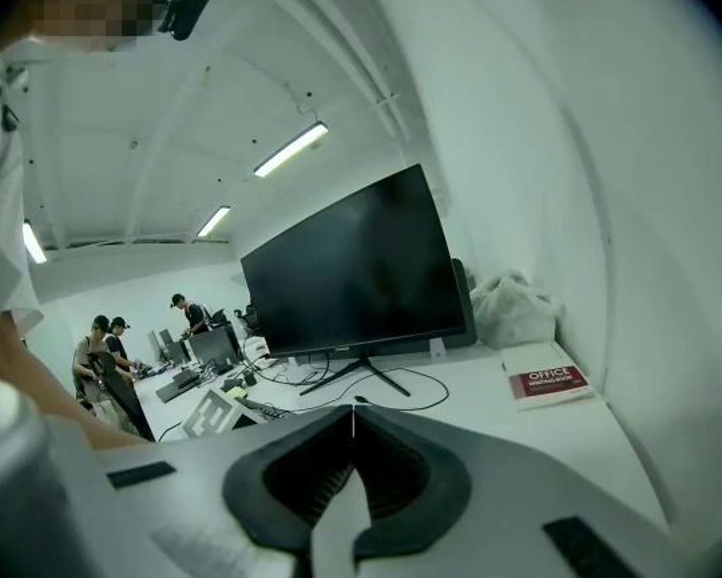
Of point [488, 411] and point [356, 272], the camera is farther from point [356, 272].
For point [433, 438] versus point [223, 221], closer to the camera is point [433, 438].
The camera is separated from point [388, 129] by 2.3 metres.
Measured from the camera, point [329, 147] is 2.8 metres away.
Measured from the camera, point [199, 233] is 3.0 metres away.
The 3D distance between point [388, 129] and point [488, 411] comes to 3.1 metres.
